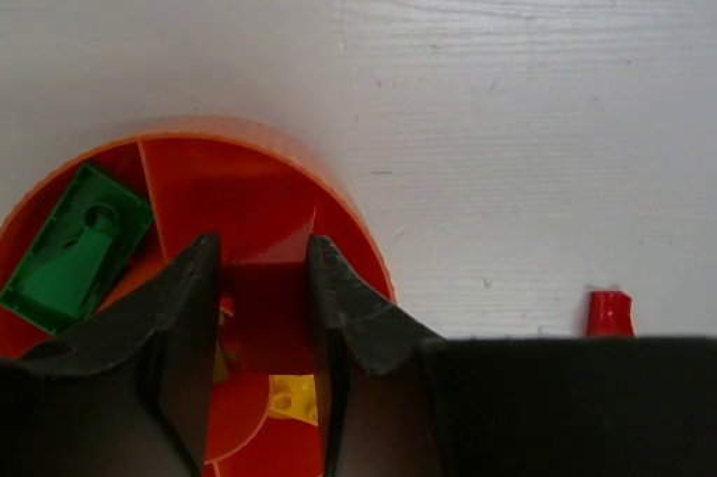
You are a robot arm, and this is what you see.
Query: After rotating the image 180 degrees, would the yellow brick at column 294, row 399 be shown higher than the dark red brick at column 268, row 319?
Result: Yes.
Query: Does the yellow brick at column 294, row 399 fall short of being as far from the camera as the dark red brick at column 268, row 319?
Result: No.
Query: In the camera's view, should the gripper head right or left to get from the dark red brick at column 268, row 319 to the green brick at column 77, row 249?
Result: Left.
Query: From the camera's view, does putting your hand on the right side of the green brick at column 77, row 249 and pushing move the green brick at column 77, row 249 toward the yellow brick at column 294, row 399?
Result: No.
